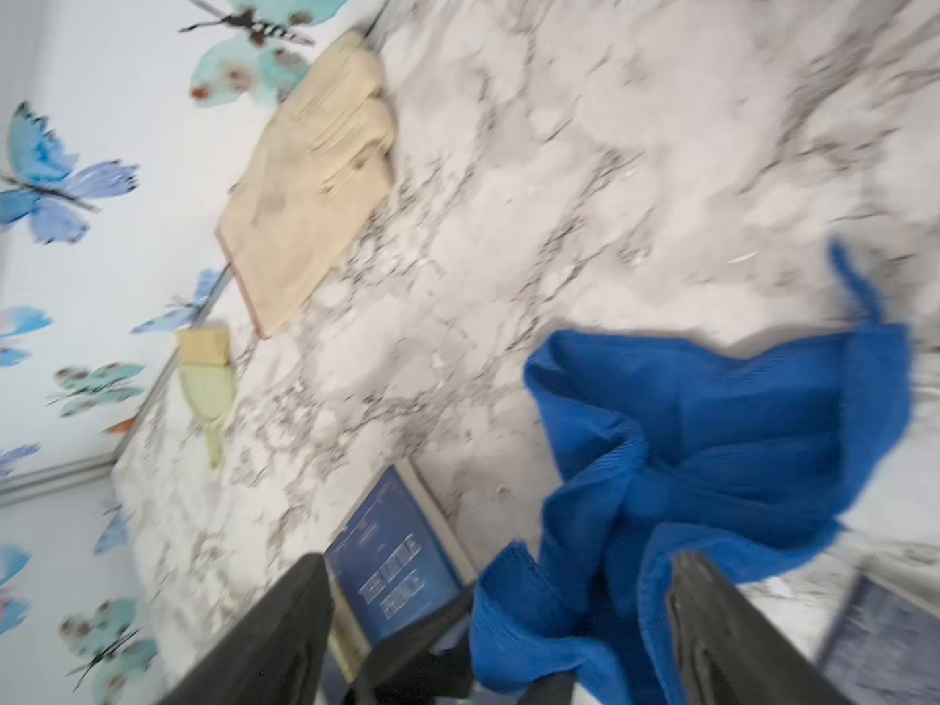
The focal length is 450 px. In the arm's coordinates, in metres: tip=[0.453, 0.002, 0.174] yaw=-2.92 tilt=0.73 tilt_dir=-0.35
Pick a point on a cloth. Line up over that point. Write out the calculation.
Cloth: pixel (711, 435)
Going straight down, the gripper lands at: (682, 414)
Offset right in the picture: about 0.014 m
Offset up in the picture: about -0.008 m
Picture right, in the arm's axes = (cos(yaw), sin(yaw)) = (cos(-2.92), sin(-2.92)) = (-0.976, -0.220)
Picture up, in the arm's axes = (-sin(yaw), cos(yaw)) = (0.220, -0.976)
Move = offset right * picture right + offset up * picture up = 0.014 * (-0.976, -0.220) + (-0.008) * (0.220, -0.976) = (-0.015, 0.005) m
Target = tip + move = (0.453, 0.002) + (-0.015, 0.005) = (0.438, 0.007) m
Distance to move = sqrt((-0.015)^2 + 0.005^2) = 0.016 m
Lined up already (within 0.02 m)? 0.016 < 0.02, so yes
